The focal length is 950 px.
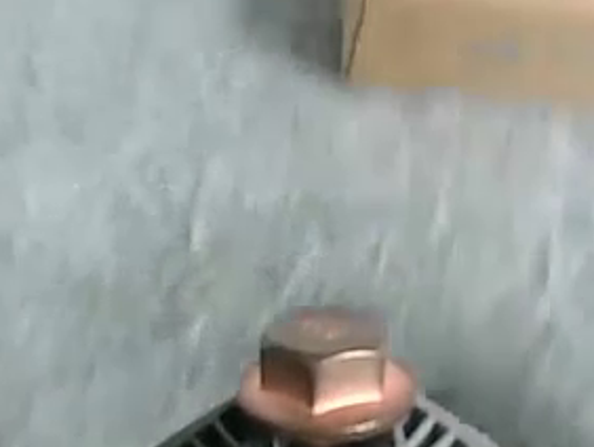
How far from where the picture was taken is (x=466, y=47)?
27.7 cm

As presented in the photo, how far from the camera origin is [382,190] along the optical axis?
29.4 centimetres

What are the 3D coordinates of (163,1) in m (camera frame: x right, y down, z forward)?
(-0.044, -0.073, 0.319)

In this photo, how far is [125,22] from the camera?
31.4 centimetres

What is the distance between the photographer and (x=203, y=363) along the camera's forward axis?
265 mm

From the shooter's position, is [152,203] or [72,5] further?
[72,5]

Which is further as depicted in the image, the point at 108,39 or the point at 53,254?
the point at 108,39

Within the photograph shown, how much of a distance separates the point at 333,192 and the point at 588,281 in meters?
0.083

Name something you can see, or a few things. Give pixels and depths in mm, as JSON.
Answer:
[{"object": "copper bolt", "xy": [323, 384], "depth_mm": 112}]

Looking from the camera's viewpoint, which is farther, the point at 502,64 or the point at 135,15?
the point at 135,15

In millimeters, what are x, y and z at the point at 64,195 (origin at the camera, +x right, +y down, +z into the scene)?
(-68, -8, 285)

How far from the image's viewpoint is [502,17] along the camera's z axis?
0.869 ft

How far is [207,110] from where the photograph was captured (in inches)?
11.88

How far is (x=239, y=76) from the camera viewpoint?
30.8 cm

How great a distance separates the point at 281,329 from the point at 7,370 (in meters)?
0.163

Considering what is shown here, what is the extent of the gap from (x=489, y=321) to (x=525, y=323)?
0.036 ft

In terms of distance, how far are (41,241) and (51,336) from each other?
0.029m

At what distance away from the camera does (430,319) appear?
10.89 inches
